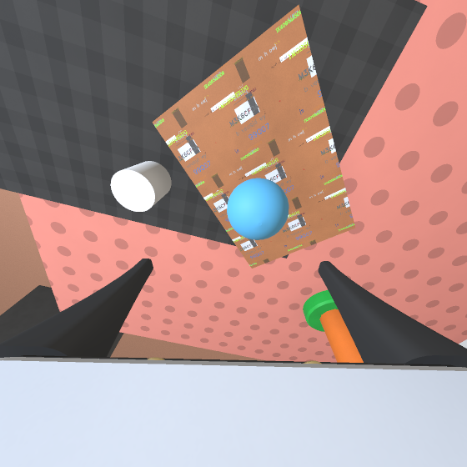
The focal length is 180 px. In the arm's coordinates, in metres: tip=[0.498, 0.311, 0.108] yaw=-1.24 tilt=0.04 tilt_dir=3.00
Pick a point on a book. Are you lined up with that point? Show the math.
Book: at (263, 139)
Going straight down, the gripper lands at: (237, 216)
Error right in the image ≈ 0.023 m
Error up in the image ≈ 0.054 m
Image right, in the arm's axes = (cos(yaw), sin(yaw)) = (cos(-1.24), sin(-1.24)) = (0.325, -0.946)
Image up, in the arm's axes = (-sin(yaw), cos(yaw)) = (0.946, 0.325)
Move = error right × image right + error up × image up = 0.023 × (0.325, -0.946) + 0.054 × (0.946, 0.325) = (0.059, -0.004) m
New position = tip + move = (0.498, 0.311) + (0.059, -0.004) = (0.557, 0.307) m
Length of the move = √(0.059² + (-0.004)²) = 0.059 m
Lined up (within 0.02 m)? 0.059 ≥ 0.02, so no
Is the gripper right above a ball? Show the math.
Ball: at (258, 208)
Going straight down, the gripper lands at: (237, 216)
Error right in the image ≈ 0.016 m
Error up in the image ≈ 0.009 m
Image right, in the arm's axes = (cos(yaw), sin(yaw)) = (cos(-1.24), sin(-1.24)) = (0.325, -0.946)
Image up, in the arm's axes = (-sin(yaw), cos(yaw)) = (0.946, 0.325)
Move = error right × image right + error up × image up = 0.016 × (0.325, -0.946) + 0.009 × (0.946, 0.325) = (0.014, -0.012) m
New position = tip + move = (0.498, 0.311) + (0.014, -0.012) = (0.512, 0.299) m
Length of the move = √(0.014² + (-0.012)²) = 0.018 m
Lined up (within 0.02 m)? 0.018 < 0.02, so yes
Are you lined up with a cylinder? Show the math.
Cylinder: at (141, 185)
Going straight down, the gripper lands at: (237, 216)
Error right in the image ≈ -0.089 m
Error up in the image ≈ 0.017 m
Image right, in the arm's axes = (cos(yaw), sin(yaw)) = (cos(-1.24), sin(-1.24)) = (0.325, -0.946)
Image up, in the arm's axes = (-sin(yaw), cos(yaw)) = (0.946, 0.325)
Move = error right × image right + error up × image up = -0.089 × (0.325, -0.946) + 0.017 × (0.946, 0.325) = (-0.013, 0.090) m
New position = tip + move = (0.498, 0.311) + (-0.013, 0.090) = (0.485, 0.401) m
Length of the move = √((-0.013)² + 0.090²) = 0.091 m
Lined up (within 0.02 m)? 0.091 ≥ 0.02, so no
